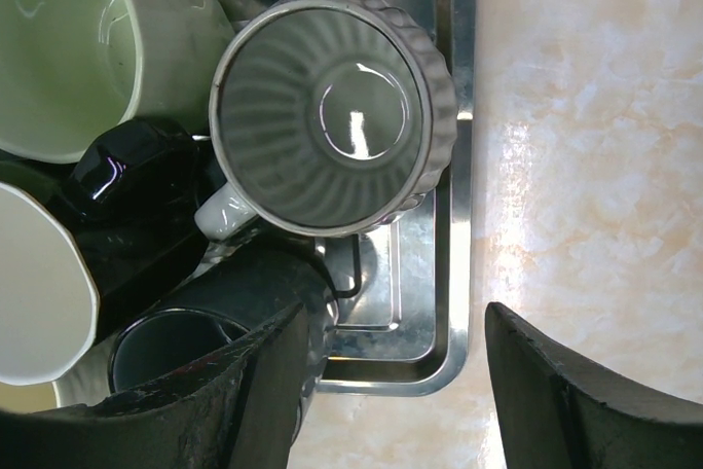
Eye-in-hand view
Ignoring left-right and up-down, how far ahead of the fingers along the tool axis is the dark cup seen at (168, 345)? Measure in centimeters. Format: JSON -> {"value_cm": 1.4}
Is the dark cup seen at (168, 345) on the left or right of the gripper as seen in the photo? Format: JSON -> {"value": "left"}
